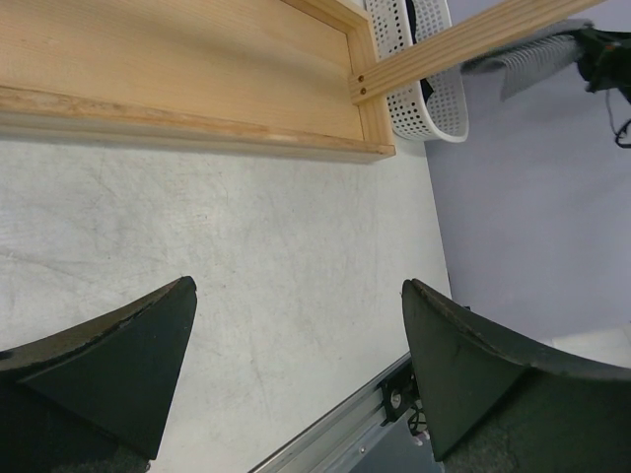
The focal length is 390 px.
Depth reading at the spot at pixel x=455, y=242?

90.9 cm

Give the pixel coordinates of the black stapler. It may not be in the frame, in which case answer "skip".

skip

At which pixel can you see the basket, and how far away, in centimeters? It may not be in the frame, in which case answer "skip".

x=445, y=102, 84.3 cm

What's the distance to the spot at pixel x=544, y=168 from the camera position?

77.8 cm

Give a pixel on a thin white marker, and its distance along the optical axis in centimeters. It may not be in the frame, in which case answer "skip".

skip

